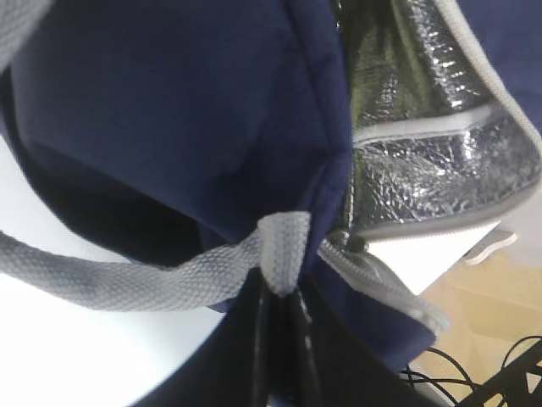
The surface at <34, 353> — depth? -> 23.5 cm
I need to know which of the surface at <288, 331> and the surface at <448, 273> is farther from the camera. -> the surface at <448, 273>
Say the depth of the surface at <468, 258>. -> 149.7 cm
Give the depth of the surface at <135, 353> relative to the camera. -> 25.9 cm
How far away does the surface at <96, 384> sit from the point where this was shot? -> 25.0 cm
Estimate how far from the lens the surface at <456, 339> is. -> 148.8 cm
